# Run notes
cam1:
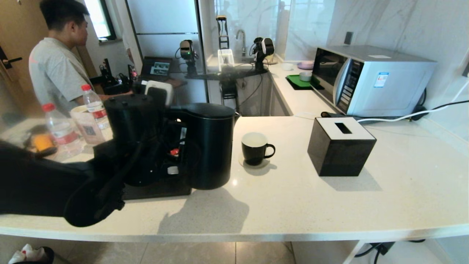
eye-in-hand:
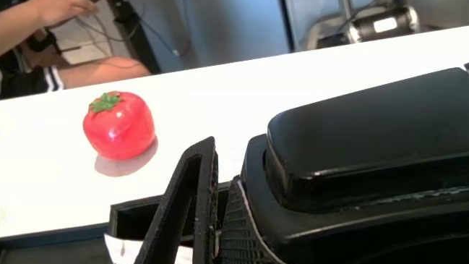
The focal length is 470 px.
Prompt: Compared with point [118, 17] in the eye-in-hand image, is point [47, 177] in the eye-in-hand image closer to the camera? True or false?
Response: true

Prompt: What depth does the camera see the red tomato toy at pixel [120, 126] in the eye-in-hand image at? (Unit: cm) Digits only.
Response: 49.7

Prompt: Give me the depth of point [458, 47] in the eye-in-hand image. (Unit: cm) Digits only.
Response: 51.7

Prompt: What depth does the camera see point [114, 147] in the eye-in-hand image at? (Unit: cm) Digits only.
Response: 50.3

